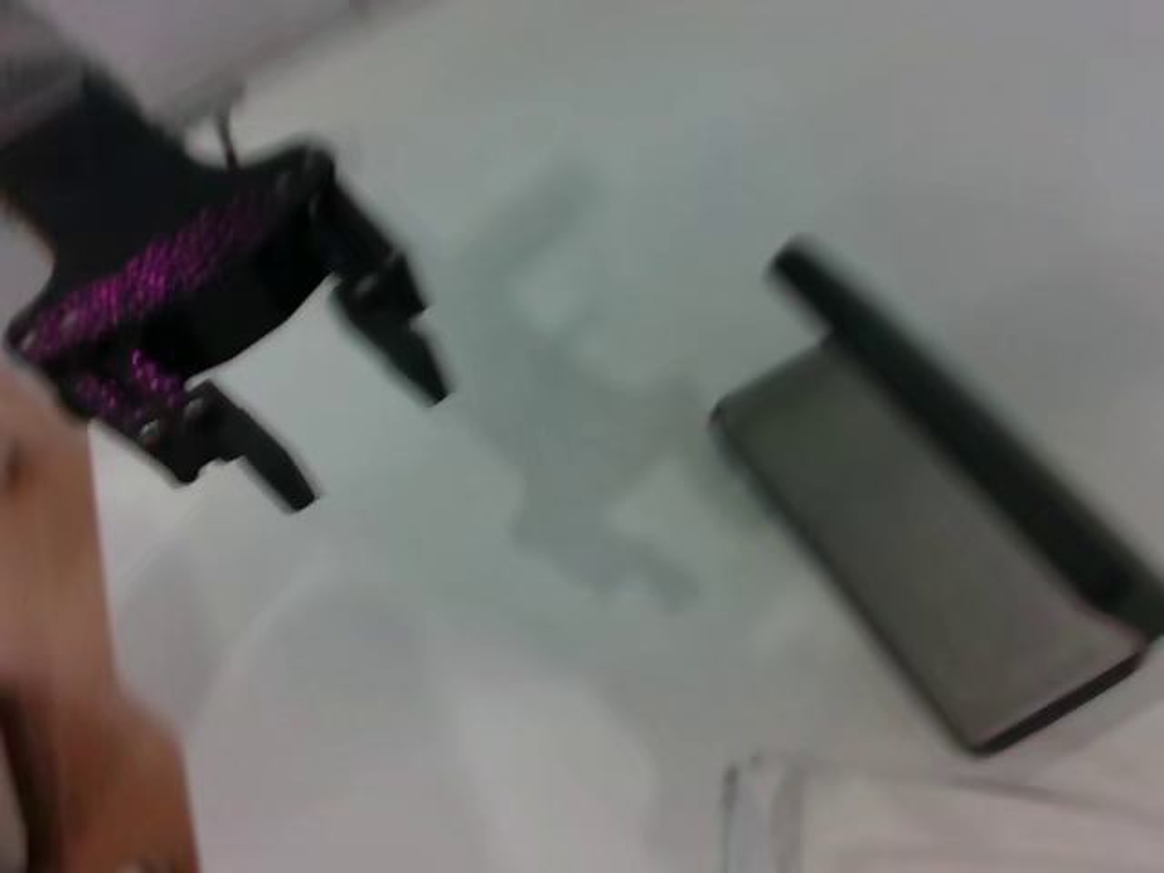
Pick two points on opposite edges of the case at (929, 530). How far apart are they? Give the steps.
Physical span ≈ 16.8 cm
Endpoints: (771, 372), (1094, 695)
Apparent span = √((1094 - 771)² + (695 - 372)²) = 457 px
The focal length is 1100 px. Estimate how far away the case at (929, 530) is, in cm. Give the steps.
Distance from the camera = focal length × physical span / apparent span = 1100 × 16.8 / 457 = 40.4 cm
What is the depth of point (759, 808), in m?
0.359
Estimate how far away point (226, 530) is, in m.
0.489
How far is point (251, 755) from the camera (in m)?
0.422
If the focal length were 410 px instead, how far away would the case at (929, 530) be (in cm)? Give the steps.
Distance from the camera = focal length × physical span / apparent span = 410 × 16.8 / 457 = 15.1 cm
